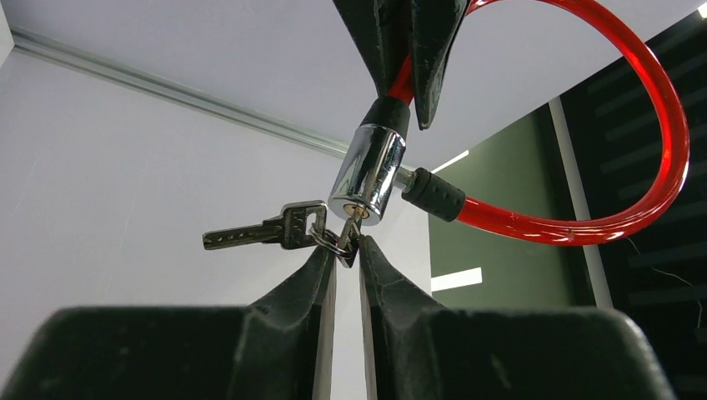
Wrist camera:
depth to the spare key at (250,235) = 5.1 in.
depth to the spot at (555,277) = 75.0 in.
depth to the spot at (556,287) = 73.8 in.
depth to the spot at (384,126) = 6.5 in.
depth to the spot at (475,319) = 1.3 in.
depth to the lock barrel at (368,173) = 6.1 in.
